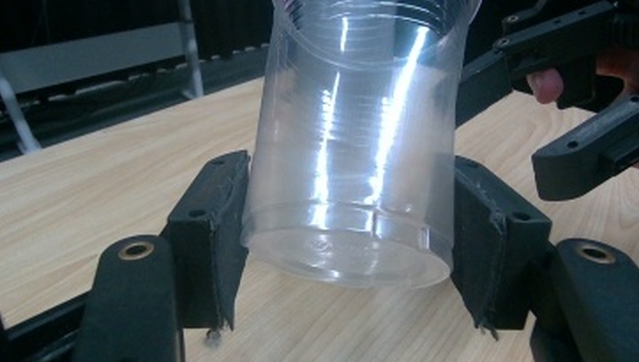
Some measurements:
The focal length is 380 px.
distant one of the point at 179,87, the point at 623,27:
the point at 179,87
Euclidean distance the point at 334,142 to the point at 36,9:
2.065 metres
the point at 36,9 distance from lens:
1.573 metres
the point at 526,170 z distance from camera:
0.396 metres
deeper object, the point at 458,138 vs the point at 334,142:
the point at 458,138
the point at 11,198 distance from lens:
0.331 metres
